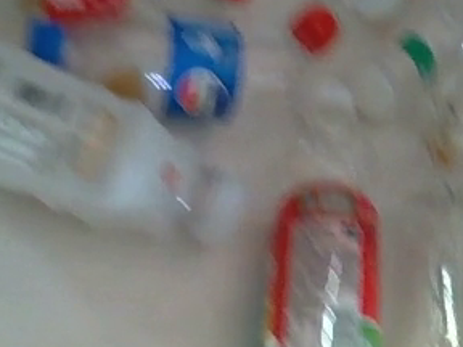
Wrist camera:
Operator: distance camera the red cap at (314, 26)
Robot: The depth is 15.8in.
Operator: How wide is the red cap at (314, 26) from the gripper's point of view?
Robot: Around 1.1in, I'd say.
